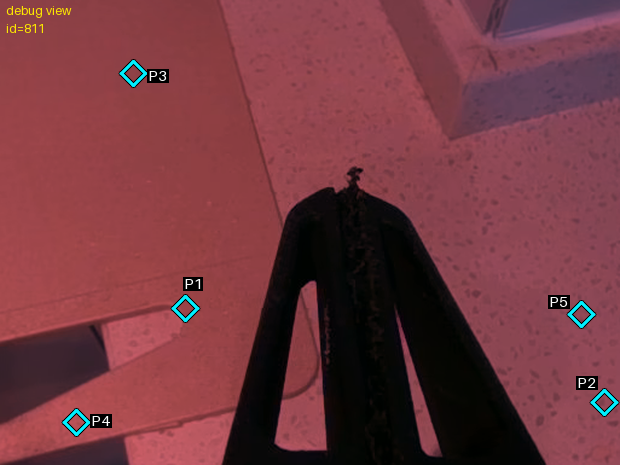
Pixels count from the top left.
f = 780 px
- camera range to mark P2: 12 inches
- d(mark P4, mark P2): 8 inches
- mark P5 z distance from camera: 13 inches
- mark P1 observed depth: 13 inches
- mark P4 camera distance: 12 inches
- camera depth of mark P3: 15 inches
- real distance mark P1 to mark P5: 7 inches
